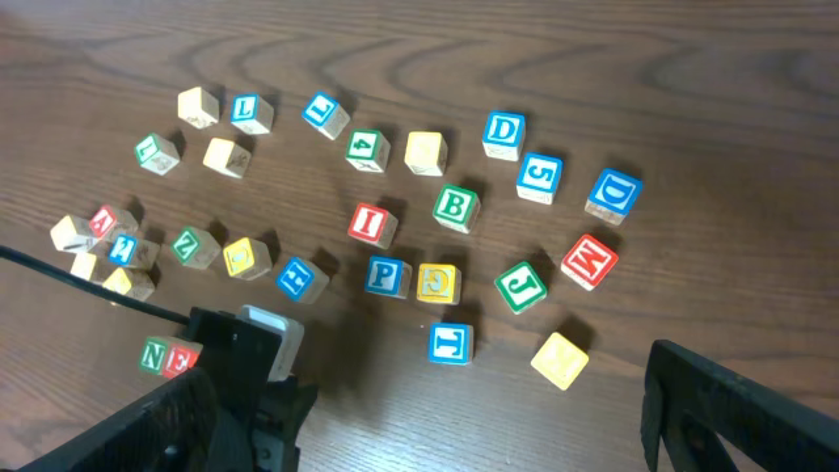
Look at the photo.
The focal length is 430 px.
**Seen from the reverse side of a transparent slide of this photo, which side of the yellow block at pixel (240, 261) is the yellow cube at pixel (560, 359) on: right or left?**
left

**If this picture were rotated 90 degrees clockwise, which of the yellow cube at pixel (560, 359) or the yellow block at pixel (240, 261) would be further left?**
the yellow cube

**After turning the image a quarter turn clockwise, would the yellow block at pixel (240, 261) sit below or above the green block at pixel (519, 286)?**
above

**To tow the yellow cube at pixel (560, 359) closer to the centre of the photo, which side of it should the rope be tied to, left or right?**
left

